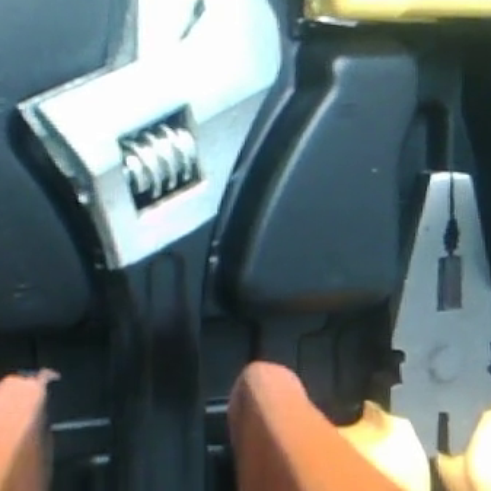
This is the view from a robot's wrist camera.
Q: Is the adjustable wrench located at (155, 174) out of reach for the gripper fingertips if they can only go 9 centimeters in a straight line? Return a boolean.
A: False
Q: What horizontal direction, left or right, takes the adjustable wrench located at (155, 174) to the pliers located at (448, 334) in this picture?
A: right
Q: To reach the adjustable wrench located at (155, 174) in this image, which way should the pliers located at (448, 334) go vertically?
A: up
